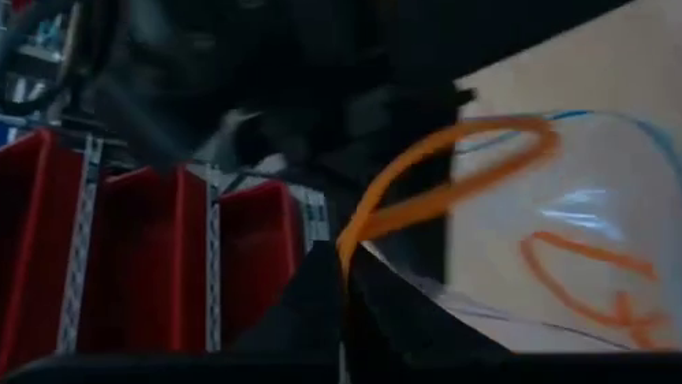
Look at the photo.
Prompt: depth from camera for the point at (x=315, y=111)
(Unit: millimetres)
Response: About 162 millimetres from the camera.

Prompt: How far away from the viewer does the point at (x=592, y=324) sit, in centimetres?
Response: About 31.0 centimetres.

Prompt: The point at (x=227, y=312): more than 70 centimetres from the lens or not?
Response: Yes.

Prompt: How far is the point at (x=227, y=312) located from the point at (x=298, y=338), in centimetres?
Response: Around 126.8 centimetres, point to point.

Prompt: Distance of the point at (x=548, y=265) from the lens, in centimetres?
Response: Somewhere near 33.9 centimetres.

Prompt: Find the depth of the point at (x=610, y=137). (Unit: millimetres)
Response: It's roughly 321 millimetres from the lens.

